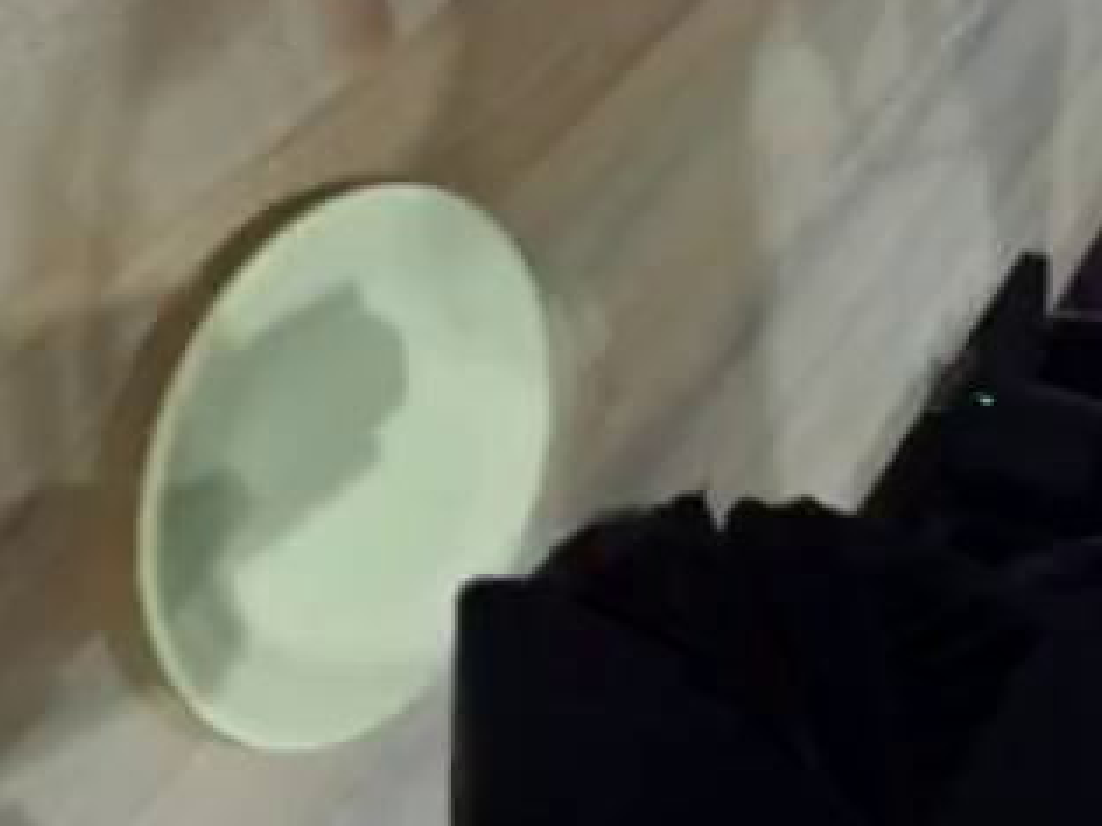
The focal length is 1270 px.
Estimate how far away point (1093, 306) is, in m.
1.497
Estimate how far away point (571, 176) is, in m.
0.296
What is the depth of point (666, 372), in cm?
35.5
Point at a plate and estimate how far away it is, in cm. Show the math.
Pixel: (351, 456)
Edge pixels: (195, 716), (484, 211)
Span in pixels = sqrt((484 - 195)^2 + (716 - 211)^2) = 582 px
True span ≈ 11.5 cm
Depth = focal length * true span / span in pixels = 1270 * 11.5 / 582 = 25.1 cm
